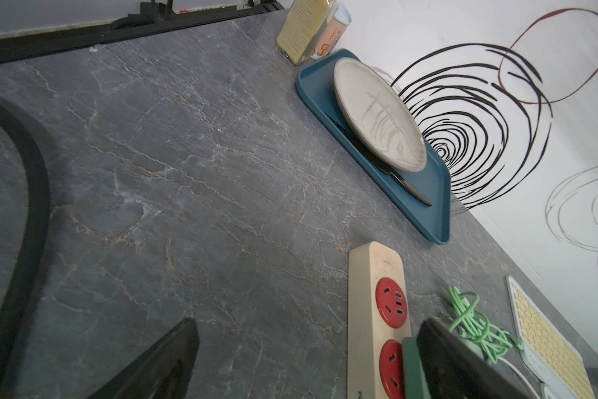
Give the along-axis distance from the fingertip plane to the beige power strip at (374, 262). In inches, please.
4 inches
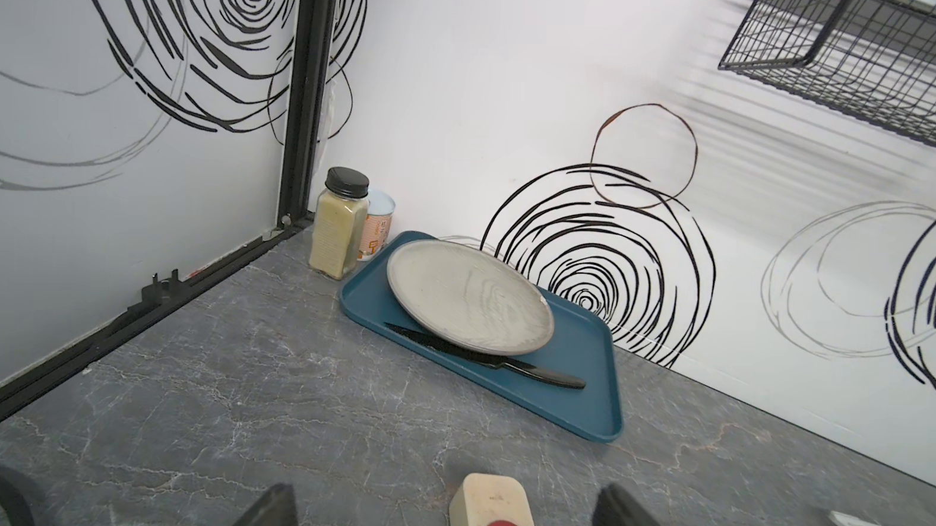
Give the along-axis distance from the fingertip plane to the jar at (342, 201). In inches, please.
13 inches
